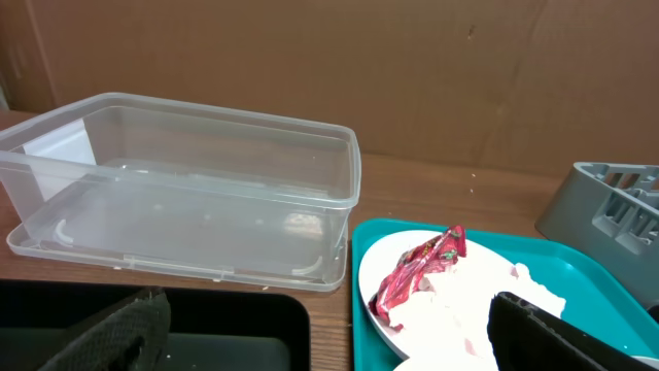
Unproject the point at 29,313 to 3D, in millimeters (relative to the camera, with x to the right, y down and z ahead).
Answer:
(-217, 92, 239)

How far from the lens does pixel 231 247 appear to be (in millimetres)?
303

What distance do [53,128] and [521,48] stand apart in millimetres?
648

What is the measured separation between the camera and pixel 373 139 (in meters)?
0.618

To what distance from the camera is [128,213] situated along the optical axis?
0.287 metres

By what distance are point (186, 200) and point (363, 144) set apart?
0.405m

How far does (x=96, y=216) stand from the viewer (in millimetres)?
294

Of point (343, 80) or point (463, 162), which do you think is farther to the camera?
point (463, 162)

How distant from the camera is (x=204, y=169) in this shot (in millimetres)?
460

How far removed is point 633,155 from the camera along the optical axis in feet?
2.103

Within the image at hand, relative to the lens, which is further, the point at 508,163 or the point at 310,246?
the point at 508,163

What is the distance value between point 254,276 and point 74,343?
26.0 cm

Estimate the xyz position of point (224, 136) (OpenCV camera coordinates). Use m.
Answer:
(-0.136, -0.065, 0.432)

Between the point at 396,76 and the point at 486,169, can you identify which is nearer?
the point at 396,76

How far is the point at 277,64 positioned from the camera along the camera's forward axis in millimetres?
551

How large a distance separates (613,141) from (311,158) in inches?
23.29

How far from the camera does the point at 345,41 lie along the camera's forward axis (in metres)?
0.533

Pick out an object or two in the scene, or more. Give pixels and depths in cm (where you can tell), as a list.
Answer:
- tub (185, 176)
- red paper (418, 273): 30.4 cm
